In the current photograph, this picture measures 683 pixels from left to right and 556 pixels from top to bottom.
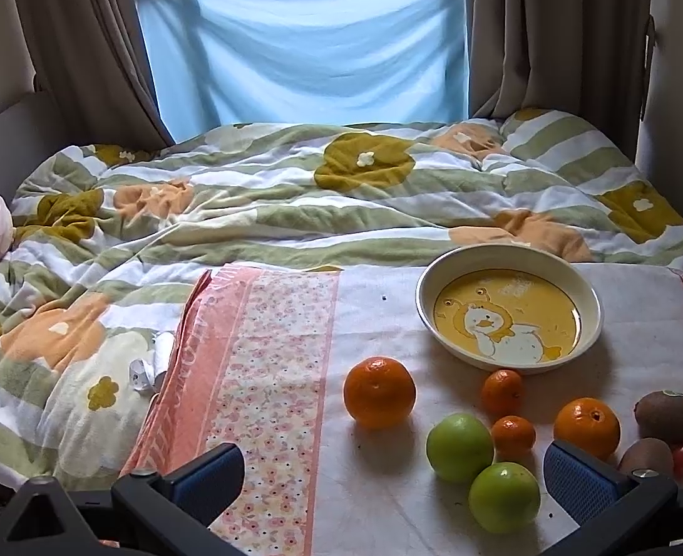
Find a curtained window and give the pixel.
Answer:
[307, 44]

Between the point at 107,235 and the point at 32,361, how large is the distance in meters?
0.444

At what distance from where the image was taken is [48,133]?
1396 mm

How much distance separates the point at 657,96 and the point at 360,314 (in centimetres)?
138.4

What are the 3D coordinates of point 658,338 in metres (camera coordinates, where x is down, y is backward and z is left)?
(0.058, -0.432, -0.352)

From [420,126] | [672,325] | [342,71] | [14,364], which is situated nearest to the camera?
[672,325]

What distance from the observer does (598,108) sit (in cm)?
136.0

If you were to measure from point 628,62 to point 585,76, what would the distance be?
0.544 feet

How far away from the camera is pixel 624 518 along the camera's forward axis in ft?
0.217

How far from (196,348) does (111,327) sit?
468mm

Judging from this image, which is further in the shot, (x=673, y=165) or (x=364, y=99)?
(x=364, y=99)

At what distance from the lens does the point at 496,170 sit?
3.563ft

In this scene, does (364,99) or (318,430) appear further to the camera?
(364,99)

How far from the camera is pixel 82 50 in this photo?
1342mm

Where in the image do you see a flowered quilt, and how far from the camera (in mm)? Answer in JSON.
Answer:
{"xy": [288, 200], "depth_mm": 1134}

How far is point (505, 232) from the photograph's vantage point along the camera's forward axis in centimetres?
92.8

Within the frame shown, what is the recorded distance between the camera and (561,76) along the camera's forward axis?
4.075ft

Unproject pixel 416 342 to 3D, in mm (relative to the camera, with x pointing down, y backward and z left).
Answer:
(66, -473, -77)

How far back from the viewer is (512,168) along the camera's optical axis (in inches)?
41.57
